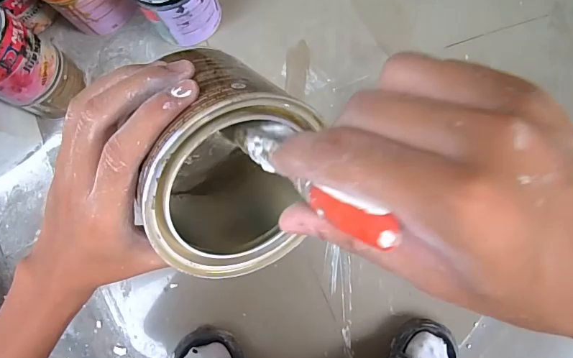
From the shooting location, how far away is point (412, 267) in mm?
137

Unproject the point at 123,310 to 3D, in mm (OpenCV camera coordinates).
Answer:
(-237, 186, 590)

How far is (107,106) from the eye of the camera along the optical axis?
7.10 inches

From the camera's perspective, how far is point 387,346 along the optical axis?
22.79 inches

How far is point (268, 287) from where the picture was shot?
58.9 cm

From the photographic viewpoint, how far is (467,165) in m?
0.11

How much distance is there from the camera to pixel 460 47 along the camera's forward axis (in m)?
0.62

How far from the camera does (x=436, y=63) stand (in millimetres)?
129

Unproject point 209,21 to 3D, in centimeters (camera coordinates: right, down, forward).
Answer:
(-10.3, -22.4, 58.8)

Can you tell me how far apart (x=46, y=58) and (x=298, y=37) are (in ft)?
1.15

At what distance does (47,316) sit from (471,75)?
10.11 inches

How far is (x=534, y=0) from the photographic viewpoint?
623 mm

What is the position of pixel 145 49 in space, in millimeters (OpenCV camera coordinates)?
(-208, -204, 633)

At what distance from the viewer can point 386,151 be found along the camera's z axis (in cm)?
11.7
